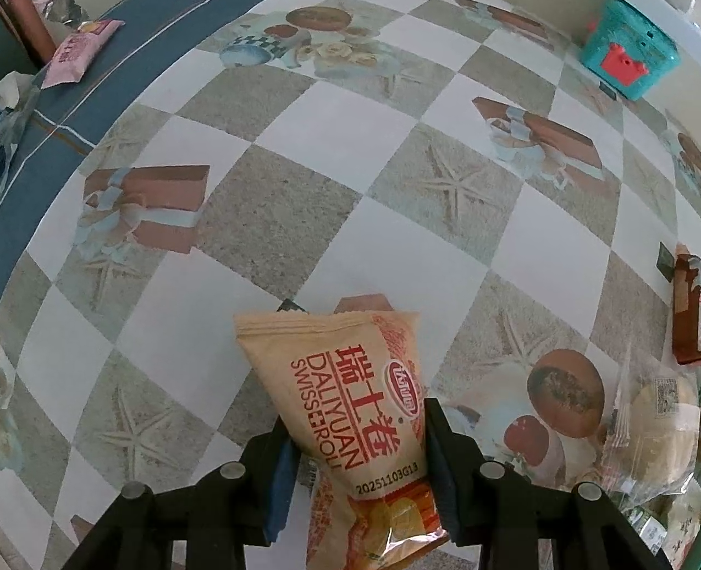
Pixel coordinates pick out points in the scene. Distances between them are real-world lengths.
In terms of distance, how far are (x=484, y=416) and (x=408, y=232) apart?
0.088 meters

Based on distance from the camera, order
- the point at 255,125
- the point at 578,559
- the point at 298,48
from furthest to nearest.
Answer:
the point at 298,48 > the point at 255,125 > the point at 578,559

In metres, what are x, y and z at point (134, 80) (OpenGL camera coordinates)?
(-0.164, 0.162, -0.184)

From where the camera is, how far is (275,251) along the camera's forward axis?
0.479 feet

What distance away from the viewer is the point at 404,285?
0.470 ft

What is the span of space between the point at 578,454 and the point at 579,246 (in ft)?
0.360

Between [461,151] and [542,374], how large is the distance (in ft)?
0.396

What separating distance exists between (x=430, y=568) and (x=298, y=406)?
105 mm

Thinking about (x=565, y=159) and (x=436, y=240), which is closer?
(x=436, y=240)

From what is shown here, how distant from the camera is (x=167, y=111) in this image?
172mm

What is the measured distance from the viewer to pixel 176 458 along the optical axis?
0.388ft

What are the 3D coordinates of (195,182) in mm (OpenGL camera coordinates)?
(-79, 54, -156)

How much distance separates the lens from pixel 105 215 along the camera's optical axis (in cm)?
15.0

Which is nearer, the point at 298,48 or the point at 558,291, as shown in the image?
the point at 558,291

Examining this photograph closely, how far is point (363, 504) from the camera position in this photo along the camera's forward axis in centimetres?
8.0

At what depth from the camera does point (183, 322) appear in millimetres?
136

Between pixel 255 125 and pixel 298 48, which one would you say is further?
pixel 298 48

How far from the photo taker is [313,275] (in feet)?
0.470

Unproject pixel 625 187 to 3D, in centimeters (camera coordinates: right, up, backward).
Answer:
(18.8, 7.4, -16.9)

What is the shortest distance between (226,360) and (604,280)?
19.6 centimetres

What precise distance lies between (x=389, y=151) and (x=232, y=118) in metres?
0.091

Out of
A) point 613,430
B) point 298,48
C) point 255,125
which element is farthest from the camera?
point 298,48

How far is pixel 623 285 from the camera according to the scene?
0.486 feet
